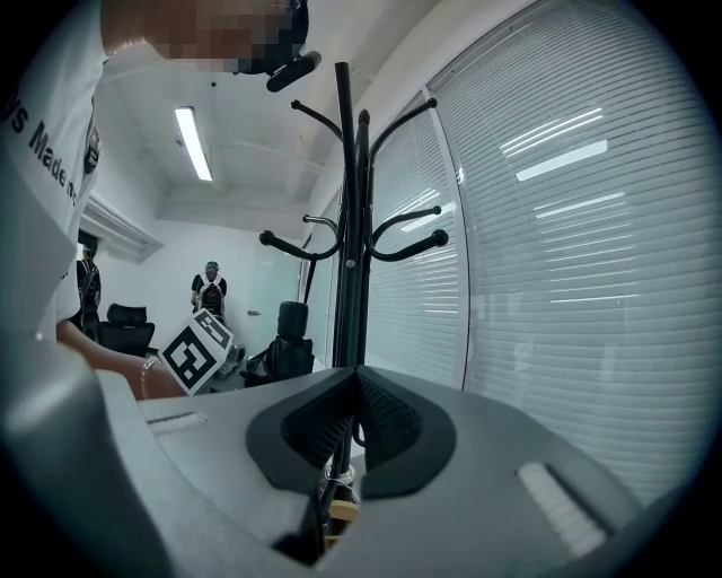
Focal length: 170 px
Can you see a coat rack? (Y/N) Y
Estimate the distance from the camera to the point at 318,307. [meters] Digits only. 2.153
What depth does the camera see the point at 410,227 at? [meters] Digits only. 0.807
